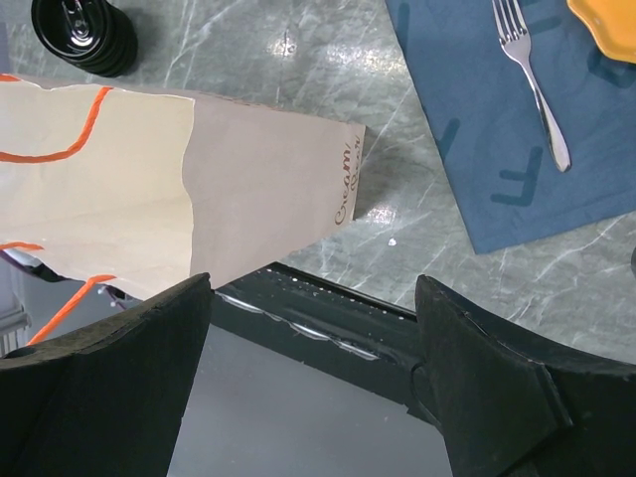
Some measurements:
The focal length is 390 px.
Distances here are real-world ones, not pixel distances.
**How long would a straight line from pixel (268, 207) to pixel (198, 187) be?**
74 millimeters.

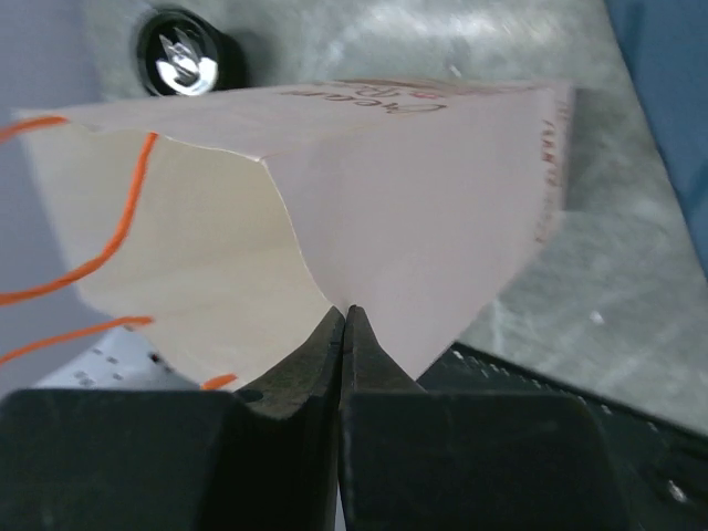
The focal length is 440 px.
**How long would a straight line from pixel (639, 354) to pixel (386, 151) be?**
335 millimeters.

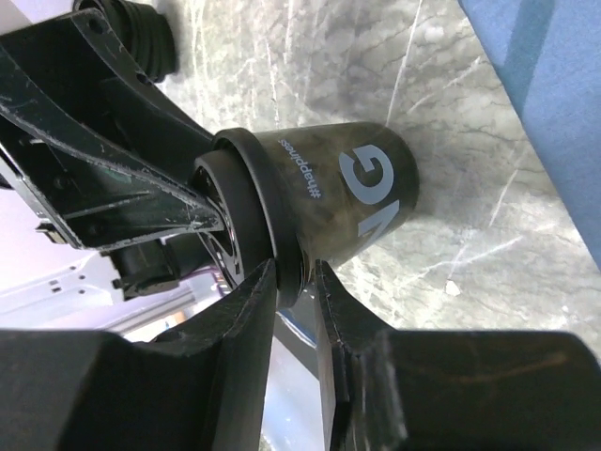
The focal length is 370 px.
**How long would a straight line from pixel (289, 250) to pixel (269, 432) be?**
702 millimeters.

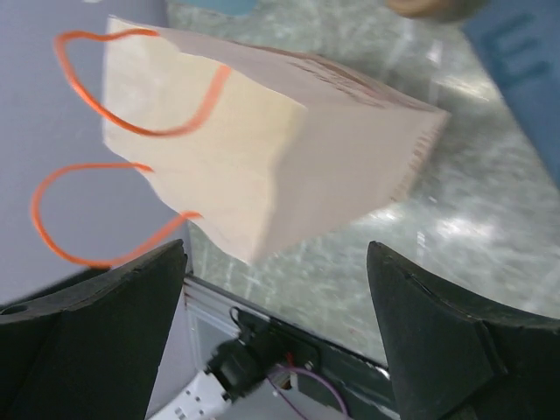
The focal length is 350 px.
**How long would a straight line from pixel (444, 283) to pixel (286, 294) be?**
529 millimeters.

